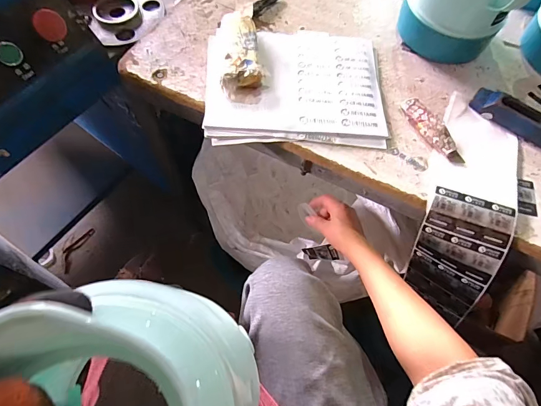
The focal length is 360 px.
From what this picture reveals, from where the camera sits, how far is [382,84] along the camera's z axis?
1.814 feet

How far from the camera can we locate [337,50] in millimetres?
573

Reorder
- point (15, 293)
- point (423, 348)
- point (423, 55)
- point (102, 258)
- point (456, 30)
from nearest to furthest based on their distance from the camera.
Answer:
point (423, 348) → point (456, 30) → point (423, 55) → point (15, 293) → point (102, 258)

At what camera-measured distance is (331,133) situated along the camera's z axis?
19.18 inches

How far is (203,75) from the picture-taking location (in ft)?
1.774

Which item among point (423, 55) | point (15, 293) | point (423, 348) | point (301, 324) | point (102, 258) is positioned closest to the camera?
point (423, 348)

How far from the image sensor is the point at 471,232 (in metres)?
0.437

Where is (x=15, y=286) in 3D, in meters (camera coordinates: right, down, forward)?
(-0.467, 0.153, 0.680)

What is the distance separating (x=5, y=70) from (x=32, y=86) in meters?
0.034

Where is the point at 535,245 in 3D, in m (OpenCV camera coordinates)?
(0.325, 0.052, 0.424)

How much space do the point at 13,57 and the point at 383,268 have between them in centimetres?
55.9

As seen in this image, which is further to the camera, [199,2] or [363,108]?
[199,2]

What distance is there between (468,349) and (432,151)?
25.7 centimetres

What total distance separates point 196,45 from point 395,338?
0.507 m

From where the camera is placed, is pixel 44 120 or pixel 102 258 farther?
pixel 102 258

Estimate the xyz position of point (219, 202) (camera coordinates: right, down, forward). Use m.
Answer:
(-0.087, -0.002, 0.620)

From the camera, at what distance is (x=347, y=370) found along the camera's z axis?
442 millimetres

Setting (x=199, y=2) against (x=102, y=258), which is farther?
(x=102, y=258)

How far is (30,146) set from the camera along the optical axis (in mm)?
563

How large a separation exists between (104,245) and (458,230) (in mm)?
1032

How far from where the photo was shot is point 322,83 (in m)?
0.526

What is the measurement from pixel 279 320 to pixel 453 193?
0.893 ft

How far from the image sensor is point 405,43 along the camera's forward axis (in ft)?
1.965
